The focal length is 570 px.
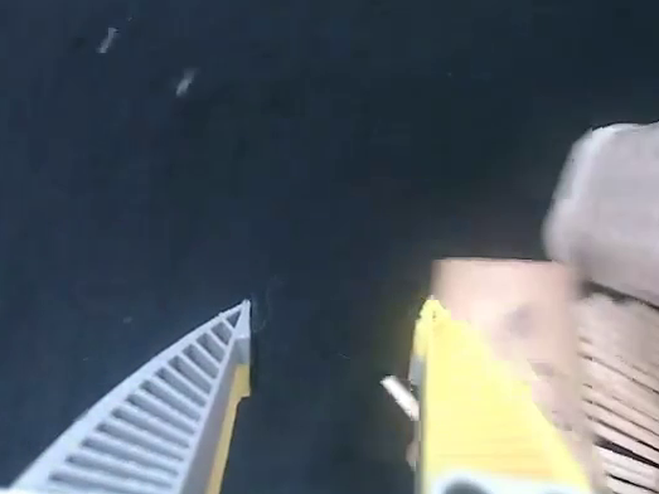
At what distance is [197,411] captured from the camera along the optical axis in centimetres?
9.6

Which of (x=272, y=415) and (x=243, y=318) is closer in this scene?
(x=243, y=318)

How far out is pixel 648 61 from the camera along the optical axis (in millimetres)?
264

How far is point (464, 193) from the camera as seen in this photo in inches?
10.55

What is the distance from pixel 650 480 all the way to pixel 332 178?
0.671 feet

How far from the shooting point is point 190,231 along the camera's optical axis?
26.6 centimetres

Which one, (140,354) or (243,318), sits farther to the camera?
(140,354)

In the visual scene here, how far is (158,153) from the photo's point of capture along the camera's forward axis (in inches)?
10.31

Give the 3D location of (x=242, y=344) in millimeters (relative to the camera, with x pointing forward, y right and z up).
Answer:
(118, -18, -20)

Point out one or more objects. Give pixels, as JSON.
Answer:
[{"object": "tan cup", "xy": [500, 296]}]

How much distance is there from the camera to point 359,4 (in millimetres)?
259

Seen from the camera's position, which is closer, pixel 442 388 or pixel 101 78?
pixel 442 388

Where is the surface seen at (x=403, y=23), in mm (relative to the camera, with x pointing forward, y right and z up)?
(261, 34, 102)

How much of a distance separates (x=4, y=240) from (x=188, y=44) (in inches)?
4.90

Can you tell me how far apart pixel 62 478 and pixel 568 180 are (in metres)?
0.25

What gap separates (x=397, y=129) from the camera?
265 millimetres

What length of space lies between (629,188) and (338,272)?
0.13 meters

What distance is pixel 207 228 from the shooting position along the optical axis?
266mm
